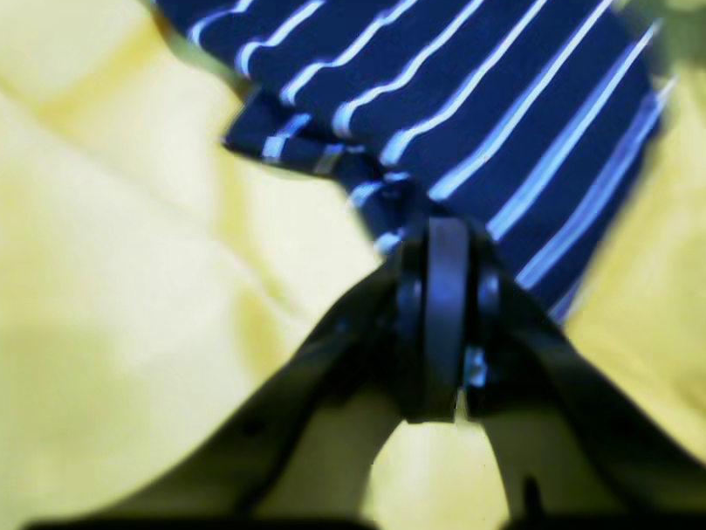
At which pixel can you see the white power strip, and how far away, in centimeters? not in this picture
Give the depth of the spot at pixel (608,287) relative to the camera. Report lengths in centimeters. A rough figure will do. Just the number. 26
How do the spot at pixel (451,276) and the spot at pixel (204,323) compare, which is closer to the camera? spot at pixel (451,276)
